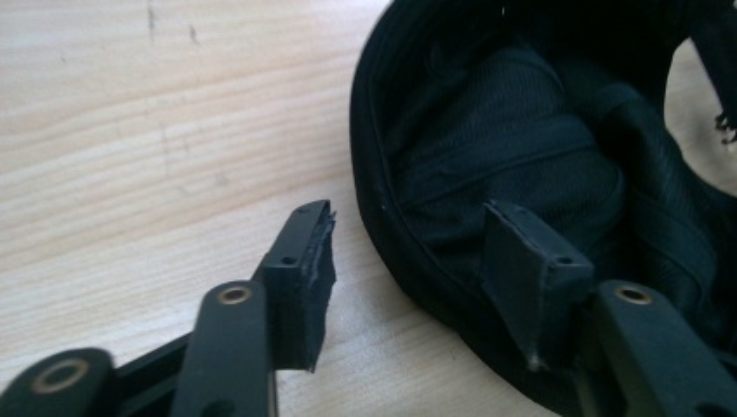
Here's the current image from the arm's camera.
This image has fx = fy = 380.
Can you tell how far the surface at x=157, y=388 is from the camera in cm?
about 6.3 centimeters
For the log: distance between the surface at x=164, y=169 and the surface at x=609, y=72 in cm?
about 21.0 centimeters
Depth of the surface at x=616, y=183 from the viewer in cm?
about 14.2 centimeters
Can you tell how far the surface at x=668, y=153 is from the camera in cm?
about 13.7 centimeters
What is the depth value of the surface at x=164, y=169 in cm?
about 16.3 centimeters
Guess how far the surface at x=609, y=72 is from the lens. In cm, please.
about 17.9 centimeters
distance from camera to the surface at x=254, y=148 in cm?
about 17.2 centimeters
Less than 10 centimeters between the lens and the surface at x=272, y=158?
no
